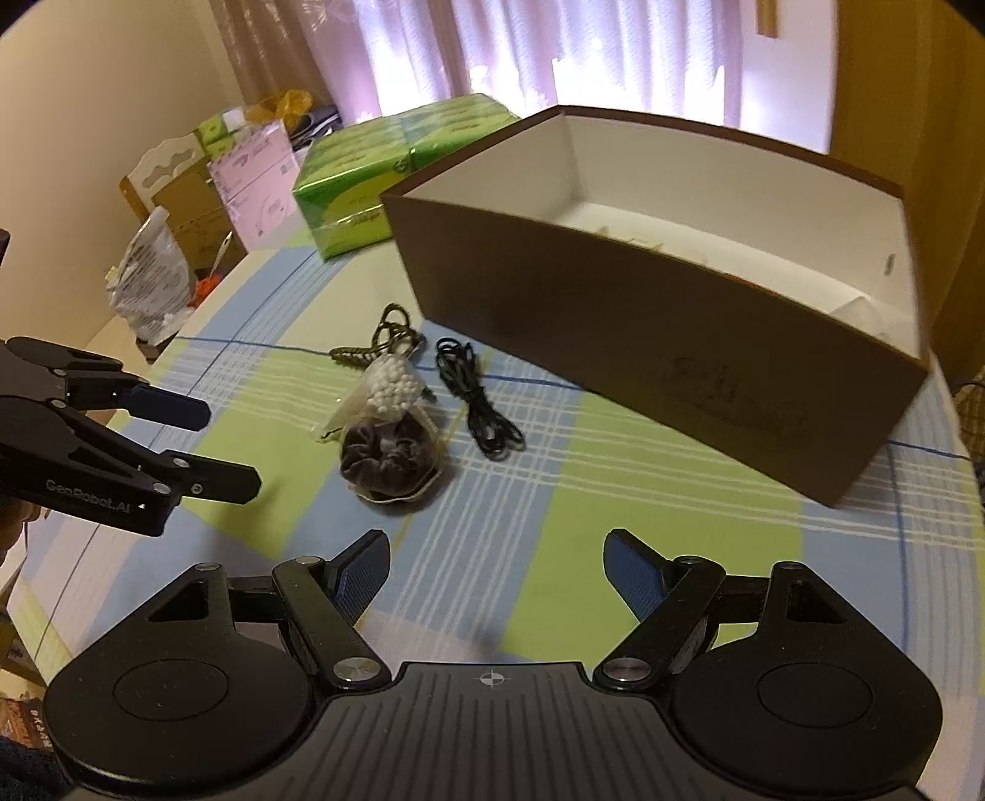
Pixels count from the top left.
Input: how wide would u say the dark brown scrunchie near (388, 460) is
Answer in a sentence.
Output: Side to side, the width of the dark brown scrunchie near (388, 460) is about 5.5 centimeters.
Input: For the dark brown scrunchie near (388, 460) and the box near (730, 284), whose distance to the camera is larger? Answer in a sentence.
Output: Comparing how far the dark brown scrunchie near (388, 460) and the box near (730, 284) are from the camera, the farther is the dark brown scrunchie.
